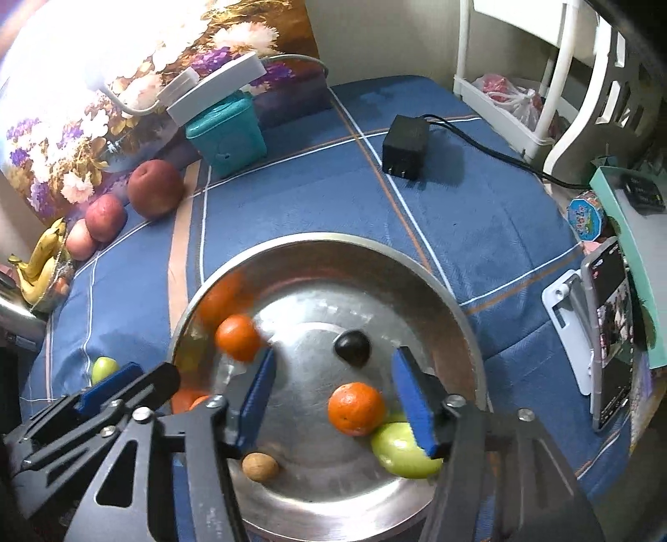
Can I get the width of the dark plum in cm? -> 2.8 centimeters
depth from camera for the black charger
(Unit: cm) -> 20.4 centimeters
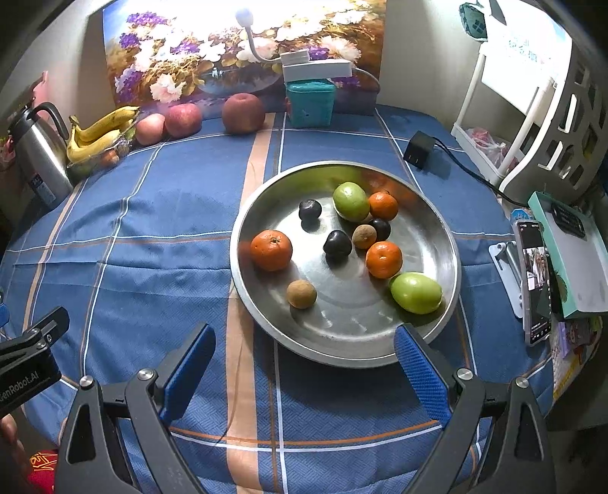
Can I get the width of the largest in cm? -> 4.0 centimeters
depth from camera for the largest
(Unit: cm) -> 21.0 centimeters
